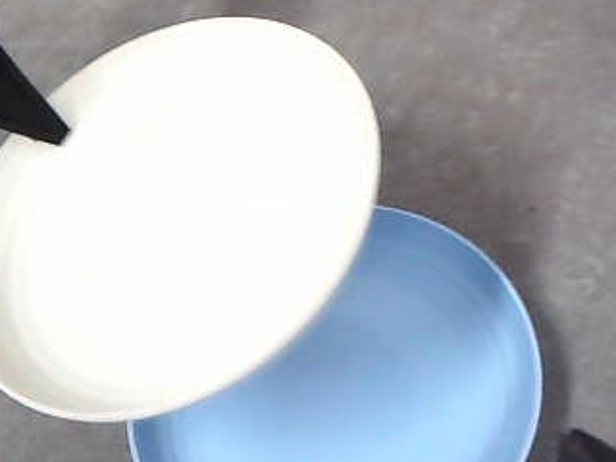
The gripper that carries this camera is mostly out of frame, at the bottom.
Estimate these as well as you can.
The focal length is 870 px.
the blue plate at (351, 461) in-plane end effector correction = 54 mm to the right / 169 mm down
remaining stroke from the fingertips to the blue plate at (351, 461) = 242 mm
tool tip to the white plate at (141, 258) = 266 mm
